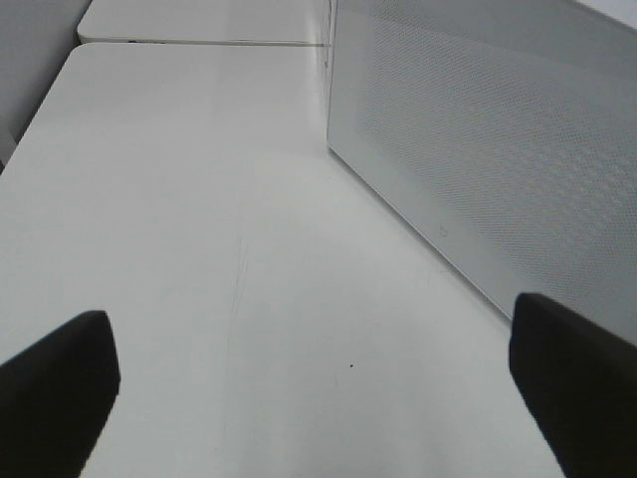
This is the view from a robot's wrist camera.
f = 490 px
Prompt: Which is closer: the white perforated microwave door @ (x=488, y=149), the spot at (x=197, y=302)? Reply in plain English.
Response: Out of the white perforated microwave door @ (x=488, y=149) and the spot at (x=197, y=302), closest to the camera is the white perforated microwave door @ (x=488, y=149).

Prompt: If I'm looking through this camera, how far away is the spot at (x=109, y=85)? Use inches. Reply in plain English.
Response: The range from the camera to the spot at (x=109, y=85) is 24.8 inches.

Prompt: Estimate depth: the spot at (x=480, y=169). Use inches. Reply in plain English.
Response: The camera is separated from the spot at (x=480, y=169) by 13.7 inches.

Prompt: What's the distance from my viewpoint to the spot at (x=129, y=369)? Use inches. Reply in plain English.
Response: From the viewpoint of this photo, the spot at (x=129, y=369) is 14.7 inches away.

Prompt: Which is more close to camera, the spot at (x=393, y=22) or the spot at (x=35, y=186)? Reply in plain English.
Response: Between the spot at (x=393, y=22) and the spot at (x=35, y=186), the one that comes first in depth is the spot at (x=393, y=22).

